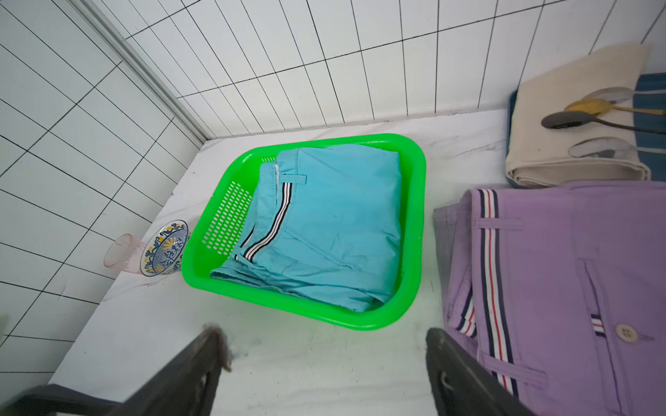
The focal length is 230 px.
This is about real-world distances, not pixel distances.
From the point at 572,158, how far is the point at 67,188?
3.160ft

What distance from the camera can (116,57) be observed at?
1.994 feet

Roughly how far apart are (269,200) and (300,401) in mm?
289

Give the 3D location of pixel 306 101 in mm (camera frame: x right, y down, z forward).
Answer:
(-51, -249, 585)

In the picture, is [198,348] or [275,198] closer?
[198,348]

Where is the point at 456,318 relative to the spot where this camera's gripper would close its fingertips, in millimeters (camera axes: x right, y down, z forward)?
(151, 69, 177)

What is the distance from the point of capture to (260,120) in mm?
683

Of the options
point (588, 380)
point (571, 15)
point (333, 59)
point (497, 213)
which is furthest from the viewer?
point (333, 59)

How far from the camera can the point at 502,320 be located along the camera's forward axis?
0.830 ft

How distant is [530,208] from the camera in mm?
284

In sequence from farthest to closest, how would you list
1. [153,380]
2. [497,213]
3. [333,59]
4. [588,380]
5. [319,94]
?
[319,94], [333,59], [497,213], [588,380], [153,380]

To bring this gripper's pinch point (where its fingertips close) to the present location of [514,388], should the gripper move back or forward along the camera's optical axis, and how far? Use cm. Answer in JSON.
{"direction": "forward", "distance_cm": 13.0}

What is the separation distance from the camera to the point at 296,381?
32.3cm

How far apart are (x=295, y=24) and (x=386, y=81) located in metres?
0.208

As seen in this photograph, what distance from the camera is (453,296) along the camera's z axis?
28.8cm

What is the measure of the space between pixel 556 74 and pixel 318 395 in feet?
1.934

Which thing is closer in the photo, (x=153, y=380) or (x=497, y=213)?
(x=153, y=380)

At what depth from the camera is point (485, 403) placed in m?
0.062

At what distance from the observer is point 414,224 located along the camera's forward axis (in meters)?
0.277

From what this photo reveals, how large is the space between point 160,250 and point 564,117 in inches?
31.46

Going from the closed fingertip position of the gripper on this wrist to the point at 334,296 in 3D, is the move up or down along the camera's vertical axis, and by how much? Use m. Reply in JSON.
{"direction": "down", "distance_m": 0.046}

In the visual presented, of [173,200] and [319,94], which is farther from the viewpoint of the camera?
[173,200]

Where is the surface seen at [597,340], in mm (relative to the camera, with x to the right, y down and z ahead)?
(257, 117, 221)

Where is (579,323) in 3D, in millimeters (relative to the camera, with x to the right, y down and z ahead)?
(251, 106, 231)

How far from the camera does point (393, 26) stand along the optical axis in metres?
0.408

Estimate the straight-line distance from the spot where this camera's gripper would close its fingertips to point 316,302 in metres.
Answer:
0.189

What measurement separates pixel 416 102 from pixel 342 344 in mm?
463
